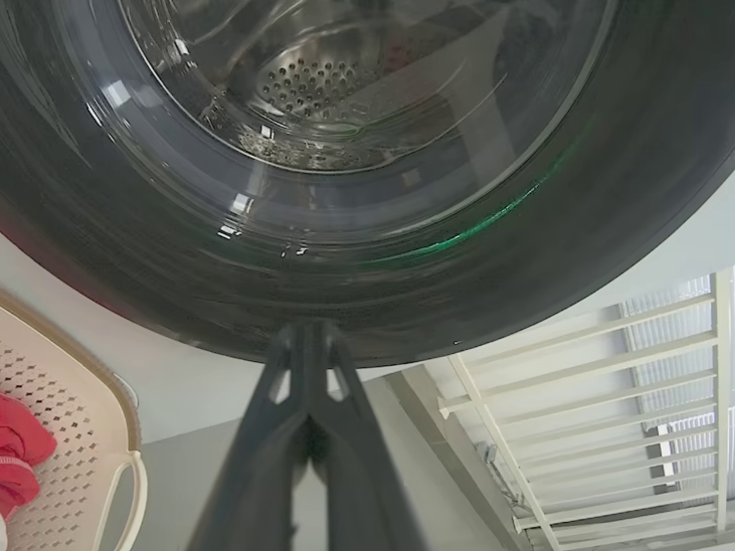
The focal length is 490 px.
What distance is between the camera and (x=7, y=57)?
0.240 m

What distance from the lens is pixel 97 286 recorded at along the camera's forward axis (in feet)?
1.071

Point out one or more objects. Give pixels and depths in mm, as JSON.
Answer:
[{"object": "door", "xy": [670, 159], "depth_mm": 283}]

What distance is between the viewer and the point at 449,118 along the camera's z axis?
32.8 cm

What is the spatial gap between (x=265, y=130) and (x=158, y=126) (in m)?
0.075

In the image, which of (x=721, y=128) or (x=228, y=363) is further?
(x=228, y=363)

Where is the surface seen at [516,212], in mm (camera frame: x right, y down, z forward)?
(92, -40, 319)

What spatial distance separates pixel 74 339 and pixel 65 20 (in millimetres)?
275

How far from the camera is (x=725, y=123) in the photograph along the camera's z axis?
268 millimetres

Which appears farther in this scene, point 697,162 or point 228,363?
point 228,363

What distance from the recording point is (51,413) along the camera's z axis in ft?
1.438

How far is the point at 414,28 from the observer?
0.304 meters

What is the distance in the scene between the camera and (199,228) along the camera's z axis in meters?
0.333

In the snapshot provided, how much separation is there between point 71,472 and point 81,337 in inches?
4.95

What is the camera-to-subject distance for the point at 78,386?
1.405 feet

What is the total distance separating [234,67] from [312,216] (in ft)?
0.376

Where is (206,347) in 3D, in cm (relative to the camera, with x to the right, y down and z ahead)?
(-12.2, 5.5, 36.6)
